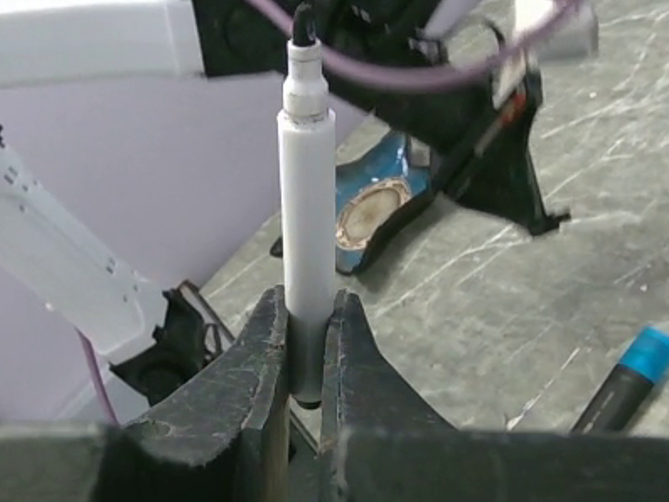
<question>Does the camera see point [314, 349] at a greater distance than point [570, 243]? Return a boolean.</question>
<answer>false</answer>
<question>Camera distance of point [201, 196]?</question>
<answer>It's about 87.8 centimeters away.</answer>
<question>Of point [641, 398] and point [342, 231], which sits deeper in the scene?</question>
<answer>It's point [342, 231].</answer>
